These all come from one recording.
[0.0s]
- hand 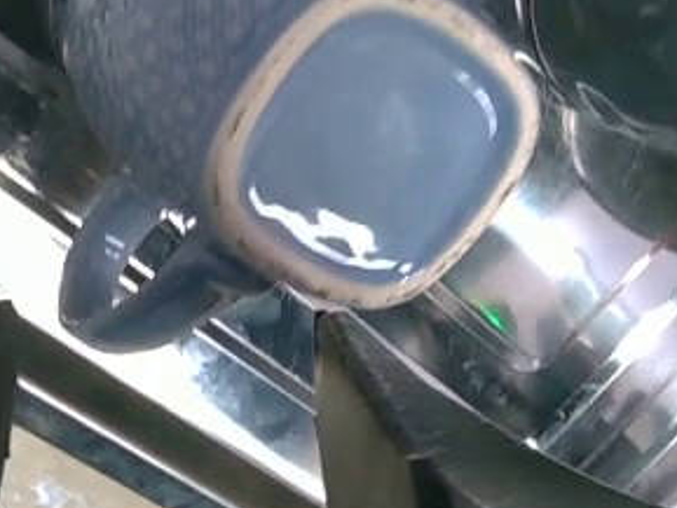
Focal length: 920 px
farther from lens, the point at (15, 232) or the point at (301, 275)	The point at (15, 232)
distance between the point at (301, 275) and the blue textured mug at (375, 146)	2.0 cm
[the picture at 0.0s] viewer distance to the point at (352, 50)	11.2 cm
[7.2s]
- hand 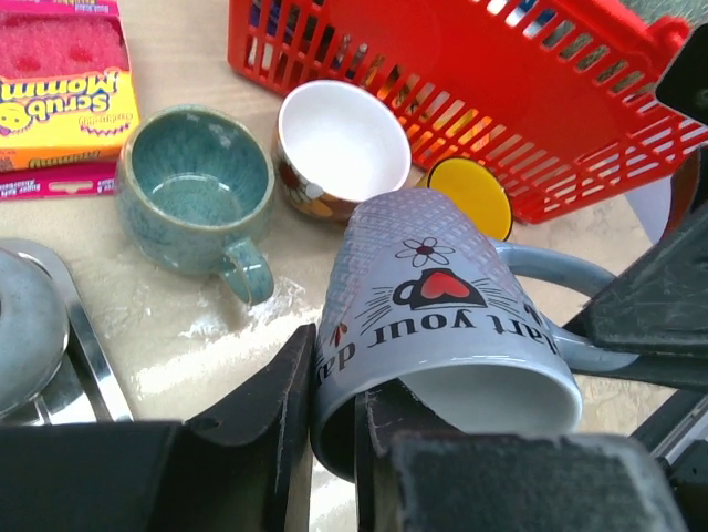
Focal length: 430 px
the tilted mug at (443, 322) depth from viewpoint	9.7 cm
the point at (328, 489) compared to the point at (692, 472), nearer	The point at (328, 489)
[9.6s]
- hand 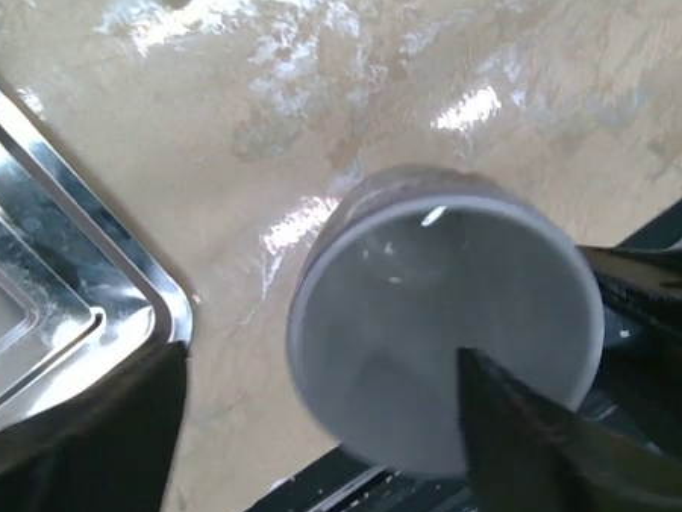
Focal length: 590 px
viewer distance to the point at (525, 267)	14.2 cm
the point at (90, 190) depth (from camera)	29.0 cm
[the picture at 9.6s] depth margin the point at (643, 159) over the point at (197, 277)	5.2 cm
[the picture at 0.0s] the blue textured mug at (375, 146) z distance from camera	11.8 cm
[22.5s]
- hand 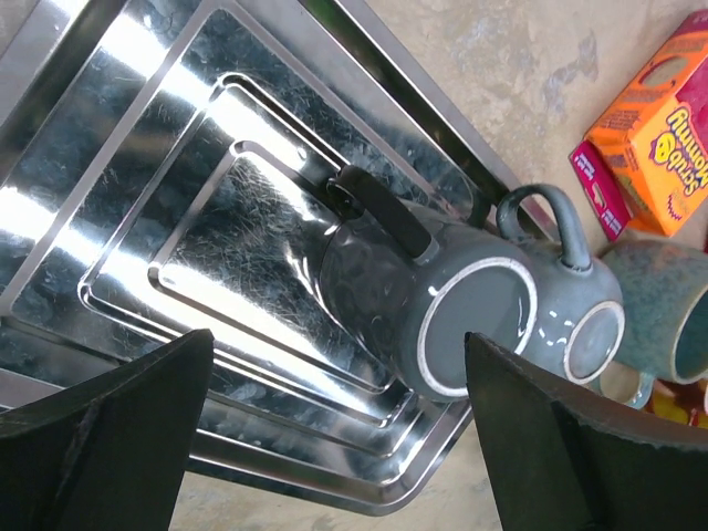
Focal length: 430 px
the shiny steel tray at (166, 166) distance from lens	19.8 cm
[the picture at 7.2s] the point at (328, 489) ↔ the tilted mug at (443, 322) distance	27.5 cm
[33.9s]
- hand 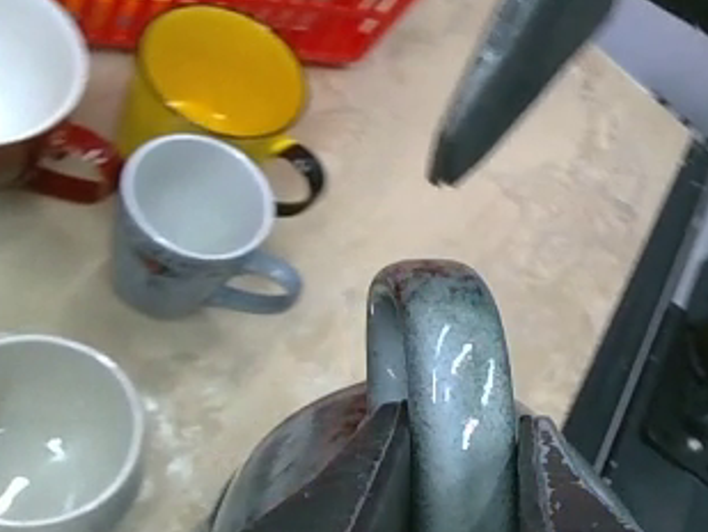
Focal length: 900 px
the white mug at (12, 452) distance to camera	42.9 cm
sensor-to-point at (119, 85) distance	56.2 cm
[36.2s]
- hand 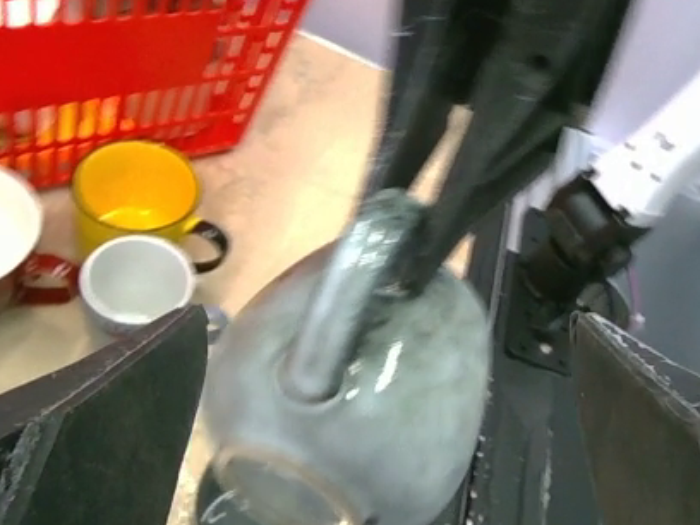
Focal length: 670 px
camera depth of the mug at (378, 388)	19.6 cm
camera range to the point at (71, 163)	55.9 cm
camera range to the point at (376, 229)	19.5 cm
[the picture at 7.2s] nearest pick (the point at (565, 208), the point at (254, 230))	The point at (254, 230)
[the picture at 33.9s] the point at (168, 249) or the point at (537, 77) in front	The point at (537, 77)
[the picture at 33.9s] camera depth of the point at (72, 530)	35.3 cm
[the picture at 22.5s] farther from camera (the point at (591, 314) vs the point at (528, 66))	The point at (528, 66)
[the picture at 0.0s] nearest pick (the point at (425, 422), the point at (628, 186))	The point at (425, 422)
